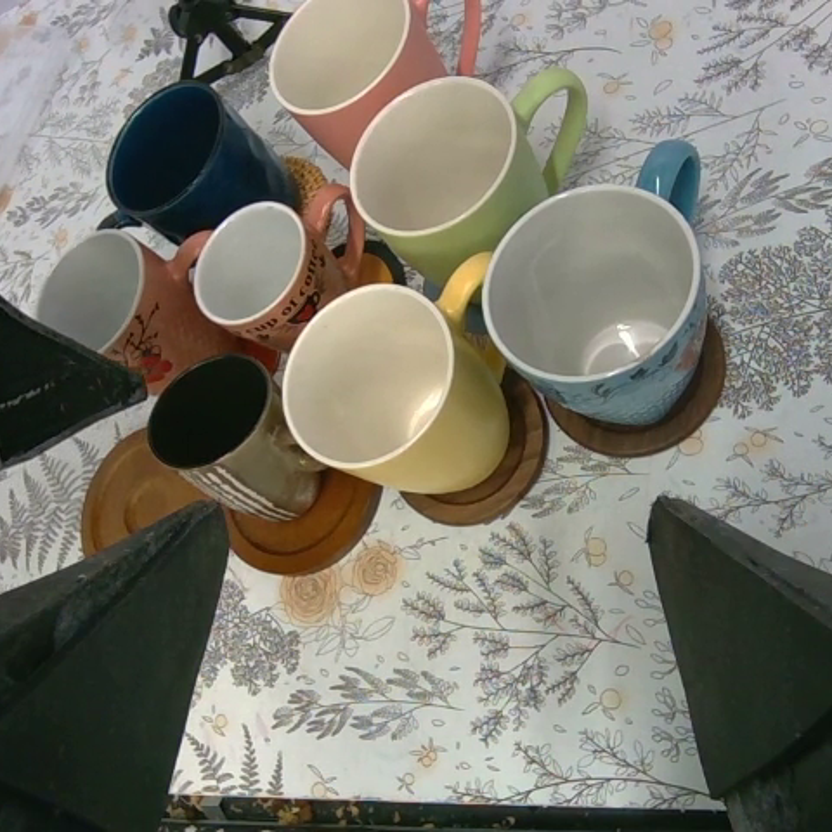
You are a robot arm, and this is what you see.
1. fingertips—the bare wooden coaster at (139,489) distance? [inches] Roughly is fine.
15
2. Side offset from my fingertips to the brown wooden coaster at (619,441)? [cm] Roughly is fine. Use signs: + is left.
-9
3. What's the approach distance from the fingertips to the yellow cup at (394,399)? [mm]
175
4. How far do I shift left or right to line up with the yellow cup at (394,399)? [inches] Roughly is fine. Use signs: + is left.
1
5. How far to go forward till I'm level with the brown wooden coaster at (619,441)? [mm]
146
